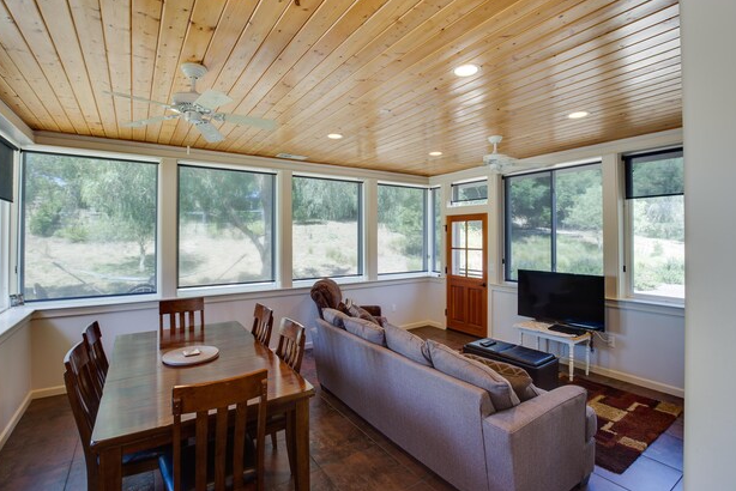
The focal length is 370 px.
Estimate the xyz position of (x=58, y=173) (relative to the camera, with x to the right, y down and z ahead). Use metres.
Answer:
(-3.31, -0.78, 3.95)

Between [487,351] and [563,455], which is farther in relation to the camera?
[487,351]

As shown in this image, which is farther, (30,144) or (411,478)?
(30,144)

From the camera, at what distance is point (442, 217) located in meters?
6.37

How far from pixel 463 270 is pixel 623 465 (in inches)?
145

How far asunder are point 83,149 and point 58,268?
4.30ft

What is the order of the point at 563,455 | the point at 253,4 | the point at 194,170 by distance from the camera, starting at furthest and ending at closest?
the point at 194,170 → the point at 563,455 → the point at 253,4

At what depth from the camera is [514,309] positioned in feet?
17.0

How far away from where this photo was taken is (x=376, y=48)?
2135mm

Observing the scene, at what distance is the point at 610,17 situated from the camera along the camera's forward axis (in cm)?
182

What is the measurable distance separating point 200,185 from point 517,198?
4.36 m

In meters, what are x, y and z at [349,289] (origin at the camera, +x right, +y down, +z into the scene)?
(-0.29, 0.67, 5.73)

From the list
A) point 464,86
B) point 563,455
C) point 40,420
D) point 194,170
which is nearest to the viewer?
point 563,455

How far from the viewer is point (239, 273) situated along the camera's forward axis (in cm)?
507

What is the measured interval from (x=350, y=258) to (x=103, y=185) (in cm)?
341

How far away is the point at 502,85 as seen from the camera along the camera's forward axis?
8.68 ft

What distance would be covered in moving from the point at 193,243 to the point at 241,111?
87.1 inches

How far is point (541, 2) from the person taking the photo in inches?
67.8

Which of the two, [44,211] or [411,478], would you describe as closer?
[411,478]

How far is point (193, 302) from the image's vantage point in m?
3.55

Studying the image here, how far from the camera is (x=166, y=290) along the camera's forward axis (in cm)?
440

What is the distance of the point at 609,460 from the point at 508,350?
1213 mm

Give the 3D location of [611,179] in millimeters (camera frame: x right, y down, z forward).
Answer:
(2755, -753, 4172)
